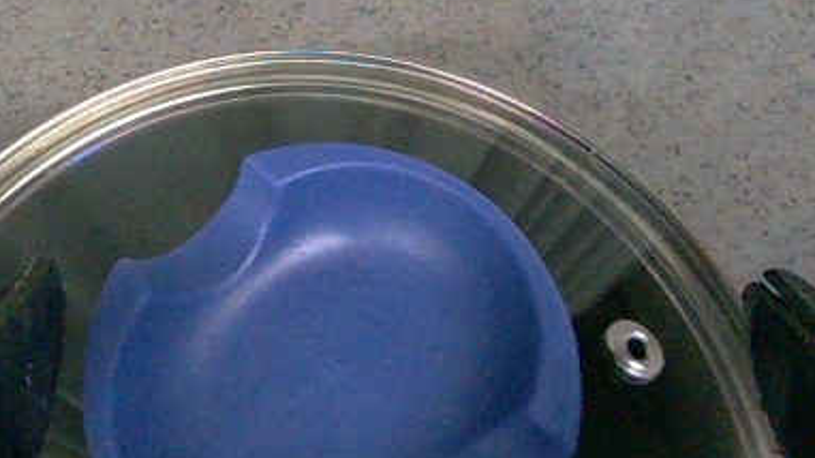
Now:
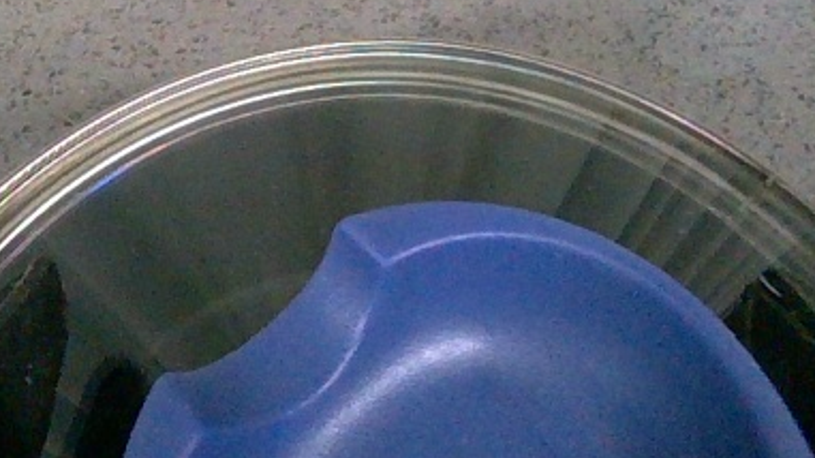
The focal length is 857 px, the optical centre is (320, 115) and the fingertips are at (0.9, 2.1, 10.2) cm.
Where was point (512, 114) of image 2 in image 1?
[408, 110]
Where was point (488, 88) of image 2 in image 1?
[387, 89]
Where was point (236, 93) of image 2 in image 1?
[174, 93]
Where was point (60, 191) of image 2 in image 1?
[24, 178]
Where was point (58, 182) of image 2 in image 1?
[21, 171]
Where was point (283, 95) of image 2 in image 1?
[215, 94]
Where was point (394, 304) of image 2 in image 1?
[287, 216]
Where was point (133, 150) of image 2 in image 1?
[86, 142]
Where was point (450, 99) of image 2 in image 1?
[356, 98]
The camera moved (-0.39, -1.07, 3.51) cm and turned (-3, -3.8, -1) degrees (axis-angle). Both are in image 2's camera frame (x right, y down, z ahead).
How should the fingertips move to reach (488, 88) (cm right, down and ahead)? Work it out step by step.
In image 1: (387, 89)
Lens distortion: small
Without the rotation = (387, 89) rotated by (3, 3.8, 1) degrees = (446, 45)
Shift in y = 45 − 88 = -43 px
Pixels from centre = 45 − 115 = -70 px
Depth = (focal length × move down − pixels from centre × move ahead) ÷ shift = (857 × (-1.07) − (-70) × 3.51) ÷ (-43) = (-916.99 − (-245.7)) ÷ (-43) = -671.29 ÷ (-43) = 15.6 cm
Right of the camera = (x − centre x) × depth ÷ focal length = (488 − 320) × 15.6 ÷ 857 = 3.1 cm
Down from the camera = (y − centre y) × depth ÷ focal length = (88 − 115) × 15.6 ÷ 857 = -0.5 cm
Offset = (right, down, depth) − fingertips = (3.1, -0.5, 15.6) − (0.9, 2.1, 10.2) = (2.2, -2.6, 5.4) cm
Between the fingers? no
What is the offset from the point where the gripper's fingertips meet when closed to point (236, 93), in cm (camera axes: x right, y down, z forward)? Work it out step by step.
In image 1: (174, 93)
Lens distortion: small
Without the rotation = (174, 93) rotated by (3, 3.8, 1) degrees = (232, 46)
Shift in y = 46 − 93 = -47 px
Pixels from centre = 46 − 115 = -69 px
Depth = (focal length × move down − pixels from centre × move ahead) ÷ shift = (857 × (-1.07) − (-69) × 3.51) ÷ (-47) = (-916.99 − (-242.19)) ÷ (-47) = -674.8 ÷ (-47) = 14.4 cm
Right of the camera = (x − centre x) × depth ÷ focal length = (236 − 320) × 14.4 ÷ 857 = -1.4 cm
Down from the camera = (y − centre y) × depth ÷ focal length = (93 − 115) × 14.4 ÷ 857 = -0.4 cm
Offset = (right, down, depth) − fingertips = (-1.4, -0.4, 14.4) − (0.9, 2.1, 10.2) = (-2.3, -2.5, 4.2) cm
Between the fingers? no
